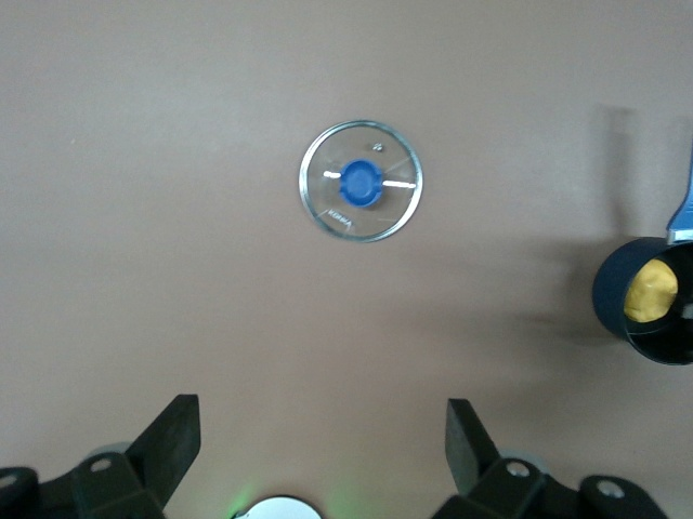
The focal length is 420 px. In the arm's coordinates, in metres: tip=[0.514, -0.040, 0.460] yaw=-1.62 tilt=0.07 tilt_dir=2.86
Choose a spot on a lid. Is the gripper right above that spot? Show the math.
Lid: pixel (360, 178)
Spot straight below the gripper: (347, 258)
Error right in the picture ≈ 0.020 m
Error up in the picture ≈ 0.112 m
Picture right, in the arm's axes = (cos(yaw), sin(yaw)) = (cos(-1.62), sin(-1.62)) = (-0.049, -0.999)
Picture up, in the arm's axes = (-sin(yaw), cos(yaw)) = (0.999, -0.049)
Move = error right × picture right + error up × picture up = 0.020 × (-0.049, -0.999) + 0.112 × (0.999, -0.049) = (0.111, -0.025) m
New position = tip + move = (0.514, -0.040) + (0.111, -0.025) = (0.625, -0.065) m
Length of the move = √(0.111² + (-0.025)²) = 0.114 m
Lined up (within 0.02 m)? 0.114 ≥ 0.02, so no
